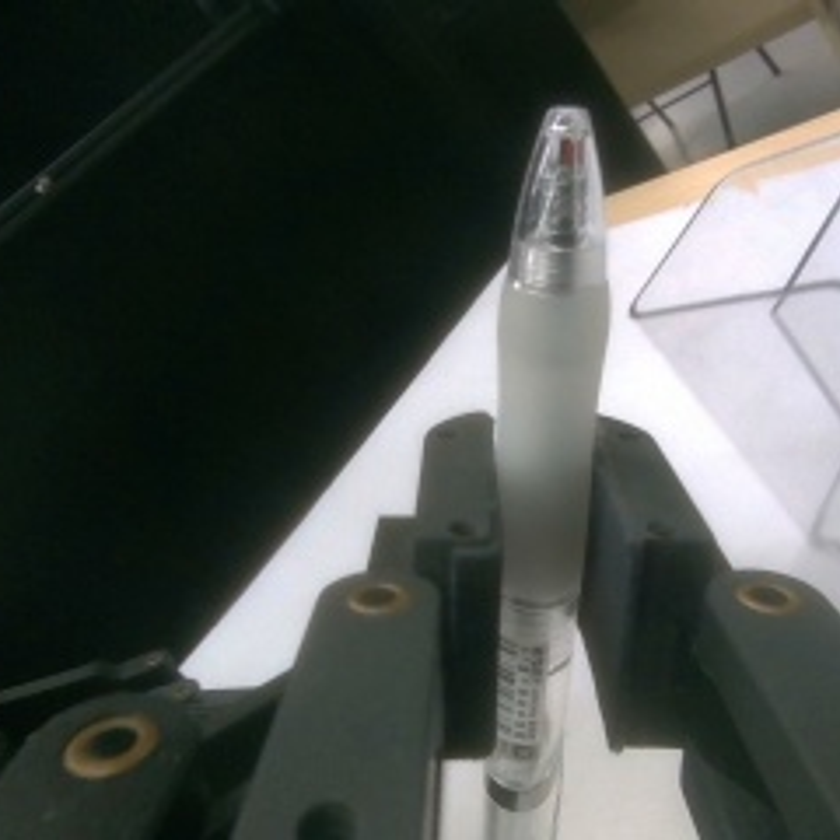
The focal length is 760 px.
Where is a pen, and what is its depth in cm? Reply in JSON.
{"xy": [547, 404], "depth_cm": 8.2}
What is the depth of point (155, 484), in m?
1.17
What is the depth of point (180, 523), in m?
1.19
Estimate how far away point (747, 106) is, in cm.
223.4
